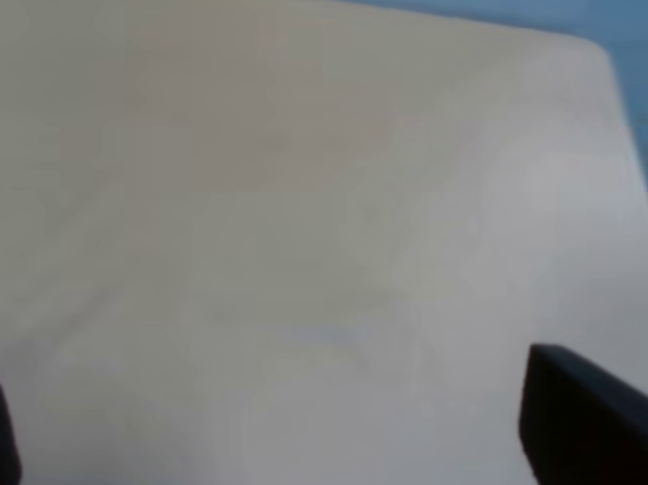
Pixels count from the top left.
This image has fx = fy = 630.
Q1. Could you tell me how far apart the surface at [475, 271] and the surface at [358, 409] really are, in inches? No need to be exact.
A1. About 5 inches

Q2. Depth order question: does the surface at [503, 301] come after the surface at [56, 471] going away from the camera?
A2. Yes

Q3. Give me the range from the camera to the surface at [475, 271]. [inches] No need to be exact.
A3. About 17 inches

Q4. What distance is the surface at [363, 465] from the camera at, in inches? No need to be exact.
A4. About 14 inches

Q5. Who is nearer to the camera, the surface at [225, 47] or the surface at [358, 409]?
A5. The surface at [358, 409]

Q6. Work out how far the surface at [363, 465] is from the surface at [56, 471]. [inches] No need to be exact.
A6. About 7 inches

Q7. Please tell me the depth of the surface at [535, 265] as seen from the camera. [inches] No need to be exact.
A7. About 18 inches

